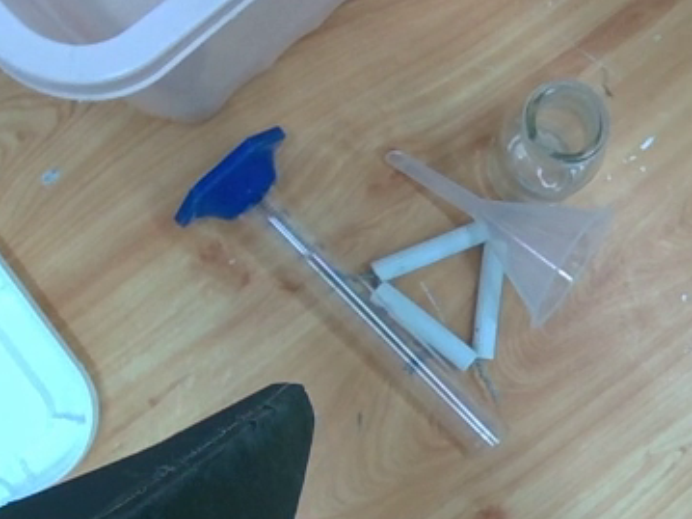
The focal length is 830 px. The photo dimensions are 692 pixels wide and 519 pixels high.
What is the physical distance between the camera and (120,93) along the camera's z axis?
26.4 cm

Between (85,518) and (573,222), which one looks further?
(573,222)

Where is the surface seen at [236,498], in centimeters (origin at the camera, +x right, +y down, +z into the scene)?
(-1.5, 3.3, 12.1)

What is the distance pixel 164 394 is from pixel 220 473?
0.283 m

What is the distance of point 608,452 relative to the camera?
1.242 ft

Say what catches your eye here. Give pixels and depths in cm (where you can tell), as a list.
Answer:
- little beaker (556, 139)
- funnel (536, 249): 37.0 cm

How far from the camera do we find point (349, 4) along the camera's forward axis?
0.407 metres

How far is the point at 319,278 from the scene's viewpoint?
0.394 m

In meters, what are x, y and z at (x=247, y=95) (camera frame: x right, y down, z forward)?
(-0.041, -0.074, 0.404)

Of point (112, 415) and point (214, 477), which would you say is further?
point (112, 415)

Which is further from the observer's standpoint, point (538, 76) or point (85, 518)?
point (538, 76)

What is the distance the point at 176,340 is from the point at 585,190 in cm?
20.0

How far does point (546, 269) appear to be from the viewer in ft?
1.219

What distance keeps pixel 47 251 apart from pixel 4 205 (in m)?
0.026

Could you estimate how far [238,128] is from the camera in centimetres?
40.3

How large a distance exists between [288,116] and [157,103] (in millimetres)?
71

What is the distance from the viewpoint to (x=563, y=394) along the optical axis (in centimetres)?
38.3

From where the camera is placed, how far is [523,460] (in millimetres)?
380
